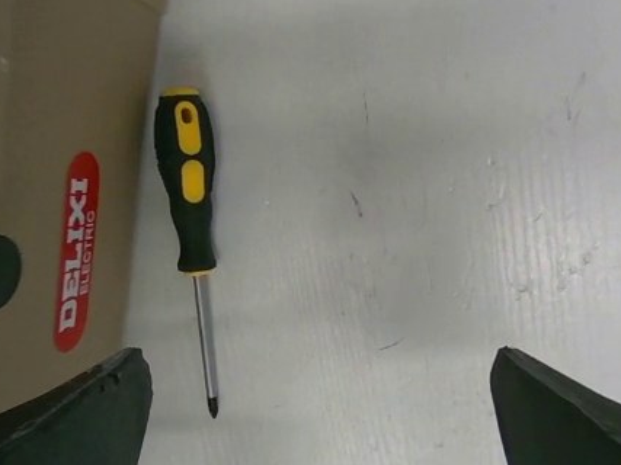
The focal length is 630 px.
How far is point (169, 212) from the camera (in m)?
0.30
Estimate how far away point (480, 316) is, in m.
0.29
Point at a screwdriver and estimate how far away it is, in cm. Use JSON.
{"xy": [183, 137], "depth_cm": 27.3}
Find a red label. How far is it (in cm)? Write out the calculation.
Pixel: (80, 202)
Endpoints: (69, 351), (85, 151)
Apparent size = sqrt((85 - 69)^2 + (351 - 151)^2) = 201 px
Actual size ≈ 7.9 cm
Distance = focal length * actual size / apparent size = 630 * 7.9 / 201 = 24.8 cm
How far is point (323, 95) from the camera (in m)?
0.28
